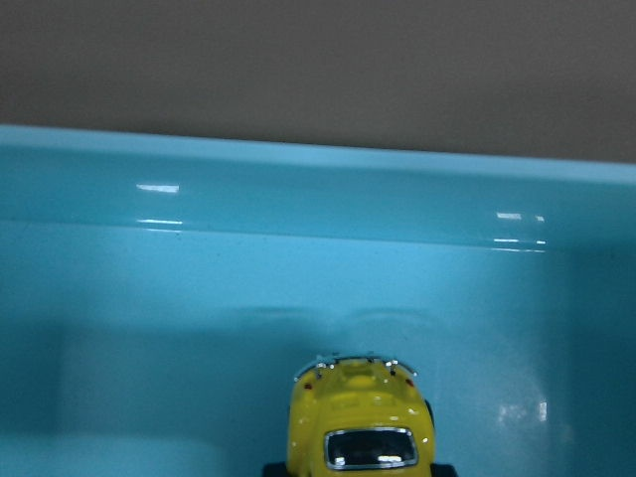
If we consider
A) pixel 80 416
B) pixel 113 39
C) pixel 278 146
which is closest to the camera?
pixel 278 146

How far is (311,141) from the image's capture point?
0.676 feet

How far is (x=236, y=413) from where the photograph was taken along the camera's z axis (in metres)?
0.188

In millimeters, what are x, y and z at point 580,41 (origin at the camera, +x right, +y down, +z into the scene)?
(122, -91, 213)

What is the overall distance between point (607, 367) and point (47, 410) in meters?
0.234

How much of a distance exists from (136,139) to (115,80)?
11.2cm

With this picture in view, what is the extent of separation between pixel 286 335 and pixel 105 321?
0.075 m

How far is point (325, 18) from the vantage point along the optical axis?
21.2 centimetres

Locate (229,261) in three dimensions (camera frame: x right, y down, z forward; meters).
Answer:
(-0.038, 0.011, 0.194)

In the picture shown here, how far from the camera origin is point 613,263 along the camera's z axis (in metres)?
0.197

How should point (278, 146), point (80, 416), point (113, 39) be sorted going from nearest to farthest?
point (278, 146)
point (80, 416)
point (113, 39)

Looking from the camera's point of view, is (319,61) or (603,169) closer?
(603,169)

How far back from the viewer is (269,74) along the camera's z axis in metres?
0.209

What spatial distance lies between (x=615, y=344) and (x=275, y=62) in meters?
0.193

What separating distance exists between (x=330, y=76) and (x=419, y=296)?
107 millimetres

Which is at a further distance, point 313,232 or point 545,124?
point 545,124

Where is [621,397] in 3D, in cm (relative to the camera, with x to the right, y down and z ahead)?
(12.8, 6.8, 19.3)

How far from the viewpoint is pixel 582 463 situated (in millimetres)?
191

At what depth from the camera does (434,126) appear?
208 mm

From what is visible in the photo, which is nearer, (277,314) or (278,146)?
(278,146)

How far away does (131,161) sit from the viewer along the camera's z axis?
0.121 metres

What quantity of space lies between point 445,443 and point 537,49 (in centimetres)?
18.1

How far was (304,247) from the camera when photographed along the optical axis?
0.643 ft
